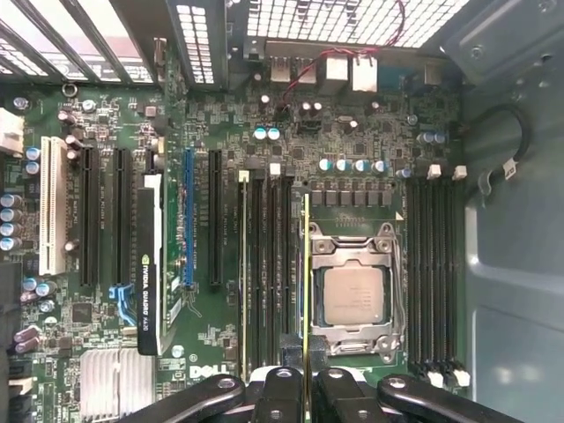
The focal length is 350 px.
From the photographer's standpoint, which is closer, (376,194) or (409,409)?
(409,409)

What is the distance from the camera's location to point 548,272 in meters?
0.198

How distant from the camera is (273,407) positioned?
0.093 metres

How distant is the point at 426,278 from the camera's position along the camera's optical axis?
10.13 inches

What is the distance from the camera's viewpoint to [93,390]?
0.713ft

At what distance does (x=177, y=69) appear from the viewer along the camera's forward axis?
0.623 feet

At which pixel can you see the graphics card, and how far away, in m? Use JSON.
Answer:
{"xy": [151, 265], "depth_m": 0.167}

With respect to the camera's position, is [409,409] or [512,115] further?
[512,115]

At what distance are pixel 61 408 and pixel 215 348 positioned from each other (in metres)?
0.105

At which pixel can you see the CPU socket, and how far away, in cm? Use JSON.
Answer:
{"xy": [352, 291], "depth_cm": 24.5}

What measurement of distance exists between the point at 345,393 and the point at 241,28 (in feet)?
0.627

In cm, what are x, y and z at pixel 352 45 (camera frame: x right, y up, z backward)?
(4.5, 10.8, -21.8)

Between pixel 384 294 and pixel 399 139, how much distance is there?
115 millimetres

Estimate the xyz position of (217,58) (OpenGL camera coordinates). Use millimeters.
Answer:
(-36, 89, -196)

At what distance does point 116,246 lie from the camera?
22.6 cm

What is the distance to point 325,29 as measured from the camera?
7.89 inches

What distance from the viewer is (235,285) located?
241 mm

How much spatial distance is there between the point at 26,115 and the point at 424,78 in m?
0.267
